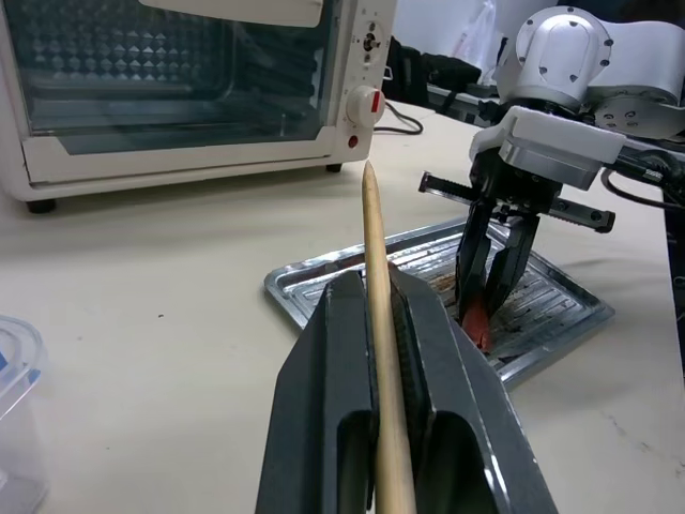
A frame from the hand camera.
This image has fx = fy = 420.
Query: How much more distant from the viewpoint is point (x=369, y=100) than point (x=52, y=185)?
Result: 10.5 cm.
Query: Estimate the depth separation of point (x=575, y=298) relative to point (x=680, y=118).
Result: 5.6 cm.
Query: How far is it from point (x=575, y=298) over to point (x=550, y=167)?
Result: 14.9 cm.
